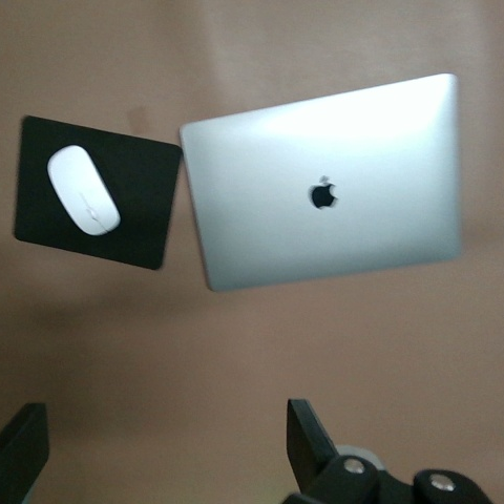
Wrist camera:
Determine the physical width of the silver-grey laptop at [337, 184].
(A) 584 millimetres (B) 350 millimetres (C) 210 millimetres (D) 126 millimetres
C
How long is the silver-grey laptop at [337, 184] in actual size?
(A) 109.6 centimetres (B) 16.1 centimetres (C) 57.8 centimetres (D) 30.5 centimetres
D
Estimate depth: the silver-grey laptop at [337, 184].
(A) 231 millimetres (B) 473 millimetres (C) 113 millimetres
B
